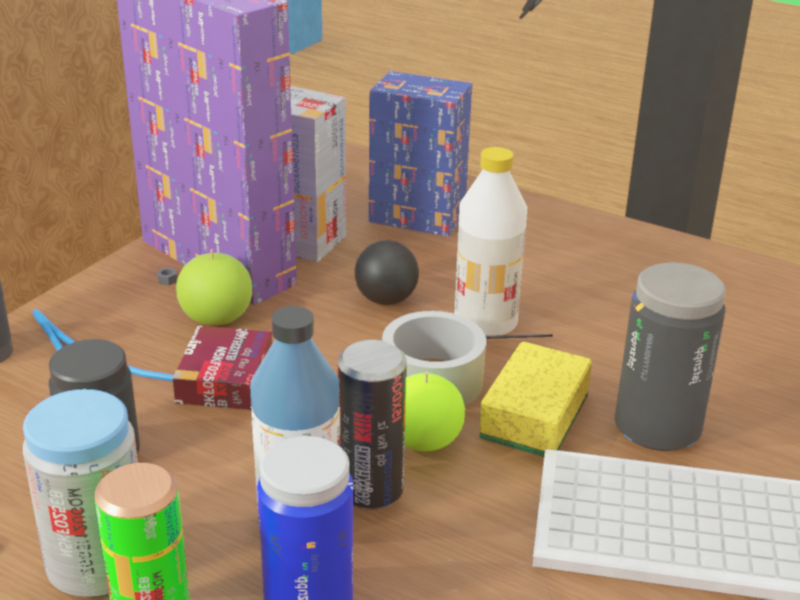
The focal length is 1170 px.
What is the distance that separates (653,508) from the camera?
36.35 inches

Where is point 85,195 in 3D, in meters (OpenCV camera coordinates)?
(-0.421, -0.140, 1.564)

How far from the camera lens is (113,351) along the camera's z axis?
951 millimetres

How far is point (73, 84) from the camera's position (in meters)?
1.486

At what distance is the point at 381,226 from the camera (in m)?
1.357

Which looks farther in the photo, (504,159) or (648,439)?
(504,159)

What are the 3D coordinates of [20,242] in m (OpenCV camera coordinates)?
(-0.483, -0.073, 1.486)

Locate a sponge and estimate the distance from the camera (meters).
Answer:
(535,399), 1.005 meters

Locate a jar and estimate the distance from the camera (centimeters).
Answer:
(69, 479), 79.0 centimeters

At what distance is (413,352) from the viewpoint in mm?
1118

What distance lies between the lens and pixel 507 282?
113.4cm

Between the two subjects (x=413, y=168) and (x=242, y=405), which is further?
(x=413, y=168)

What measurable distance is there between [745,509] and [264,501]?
39.6cm

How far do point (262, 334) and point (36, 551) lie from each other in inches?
11.91

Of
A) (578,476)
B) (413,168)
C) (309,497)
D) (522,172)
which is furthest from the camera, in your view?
(522,172)

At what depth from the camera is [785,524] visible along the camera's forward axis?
2.986 ft

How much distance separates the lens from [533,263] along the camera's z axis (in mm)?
1289

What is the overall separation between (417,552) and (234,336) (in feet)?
1.006

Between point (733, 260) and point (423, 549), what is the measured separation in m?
0.585
